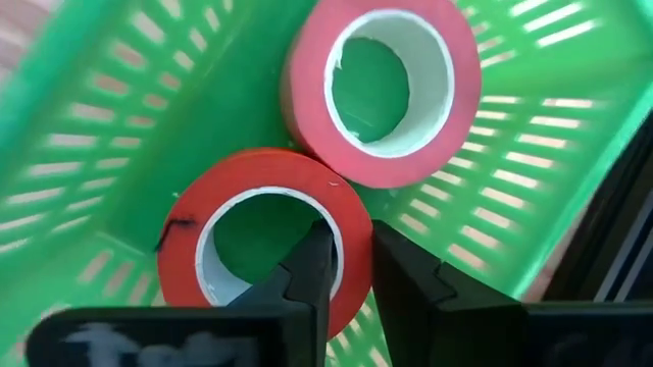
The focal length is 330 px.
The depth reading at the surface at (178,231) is 8.9 cm.
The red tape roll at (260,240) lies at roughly 12.4 cm from the camera.
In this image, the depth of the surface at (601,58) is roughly 10.4 cm.
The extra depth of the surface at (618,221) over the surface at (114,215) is 4.2 cm.
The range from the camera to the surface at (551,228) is 9.8 cm.
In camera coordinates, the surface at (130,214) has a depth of 11.4 cm.
